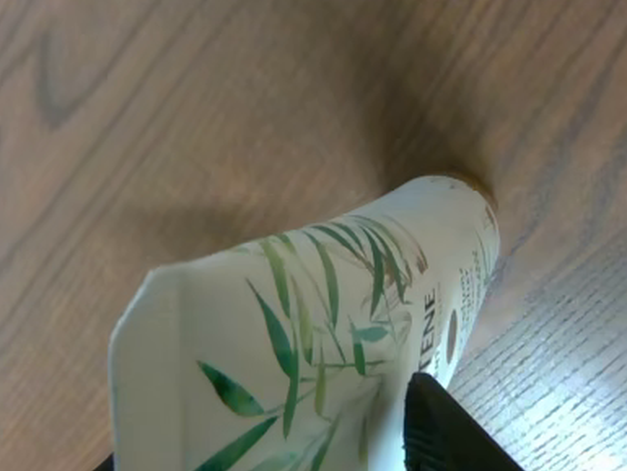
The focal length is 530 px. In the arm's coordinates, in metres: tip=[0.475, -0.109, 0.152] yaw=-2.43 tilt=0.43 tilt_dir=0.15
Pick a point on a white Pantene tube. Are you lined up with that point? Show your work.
White Pantene tube: at (212, 367)
Where the gripper would land: (441, 231)
Gap right in the picture ~ 0.000 m
Gap up in the picture ~ 0.024 m, ignoring height (the point only appears below the landing spot because of the viewpoint)
Picture right, in the arm's axes = (cos(yaw), sin(yaw)) = (cos(-2.43), sin(-2.43)) = (-0.757, -0.653)
Picture up, in the arm's axes = (-sin(yaw), cos(yaw)) = (0.653, -0.757)
Move = gap right * picture right + gap up * picture up = 0.000 * (-0.757, -0.653) + 0.024 * (0.653, -0.757) = (0.016, -0.018) m
New position = tip + move = (0.475, -0.109) + (0.016, -0.018) = (0.491, -0.127) m
Length of the move = sqrt(0.016**2 + (-0.018)**2) = 0.024 m
Lined up (within 0.02 m)? 0.024 >= 0.02, so no
